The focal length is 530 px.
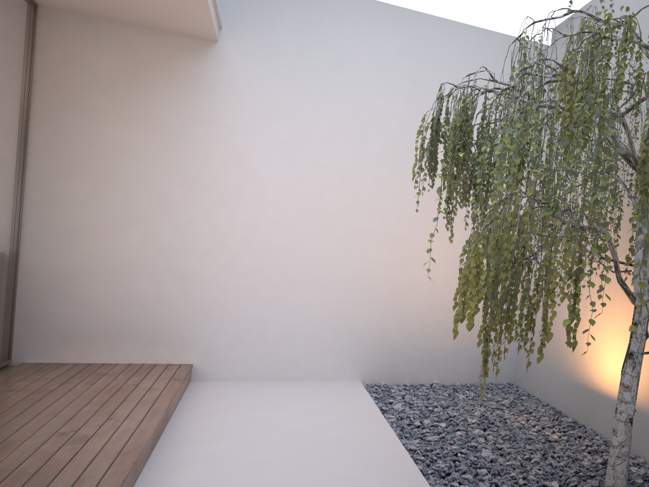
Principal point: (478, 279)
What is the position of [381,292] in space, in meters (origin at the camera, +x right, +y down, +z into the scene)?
(-0.81, 0.11, 4.63)

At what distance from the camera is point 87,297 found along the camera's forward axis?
3.85 m

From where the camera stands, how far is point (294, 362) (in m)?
4.41

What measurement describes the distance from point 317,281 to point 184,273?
99cm

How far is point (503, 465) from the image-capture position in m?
3.10

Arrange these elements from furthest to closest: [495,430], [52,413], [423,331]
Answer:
[423,331]
[495,430]
[52,413]

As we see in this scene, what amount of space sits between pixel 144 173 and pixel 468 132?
2.79 meters

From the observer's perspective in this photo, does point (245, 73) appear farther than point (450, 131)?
Yes

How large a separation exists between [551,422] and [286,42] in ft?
11.9

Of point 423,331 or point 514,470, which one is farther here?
point 423,331

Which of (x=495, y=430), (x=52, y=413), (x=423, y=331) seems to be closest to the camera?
(x=52, y=413)

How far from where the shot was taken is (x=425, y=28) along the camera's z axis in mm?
4594

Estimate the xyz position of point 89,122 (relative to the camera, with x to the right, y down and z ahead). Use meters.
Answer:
(-2.75, -1.12, 3.78)

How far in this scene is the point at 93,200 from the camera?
382 cm

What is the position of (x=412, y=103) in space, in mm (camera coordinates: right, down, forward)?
(-567, -1518, 4602)

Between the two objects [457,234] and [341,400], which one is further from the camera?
[457,234]

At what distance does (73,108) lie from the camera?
147 inches

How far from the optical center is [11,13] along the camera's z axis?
3.30 meters

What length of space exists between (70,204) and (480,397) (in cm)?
349

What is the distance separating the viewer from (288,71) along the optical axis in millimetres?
4223

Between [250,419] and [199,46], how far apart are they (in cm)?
279

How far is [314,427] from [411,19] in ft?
11.1

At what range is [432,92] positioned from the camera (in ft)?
15.3
